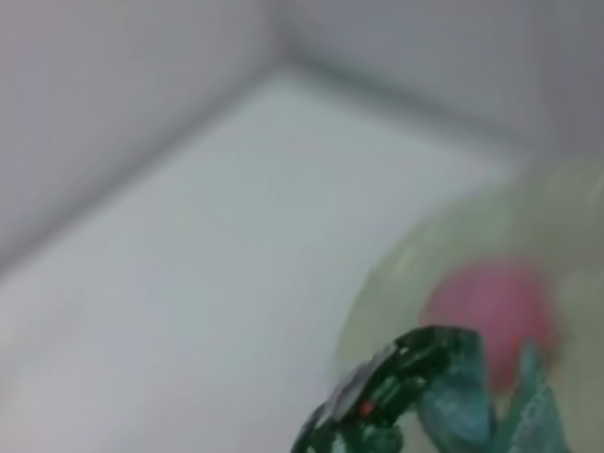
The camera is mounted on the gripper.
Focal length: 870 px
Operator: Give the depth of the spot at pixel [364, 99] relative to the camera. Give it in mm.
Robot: 749 mm from the camera.
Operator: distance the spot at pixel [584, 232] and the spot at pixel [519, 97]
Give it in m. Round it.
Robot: Best guess: 0.10 m.
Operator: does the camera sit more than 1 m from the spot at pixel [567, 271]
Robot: no
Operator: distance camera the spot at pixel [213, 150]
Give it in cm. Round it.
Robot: About 86 cm from the camera.
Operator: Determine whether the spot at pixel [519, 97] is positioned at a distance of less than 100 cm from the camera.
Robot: yes
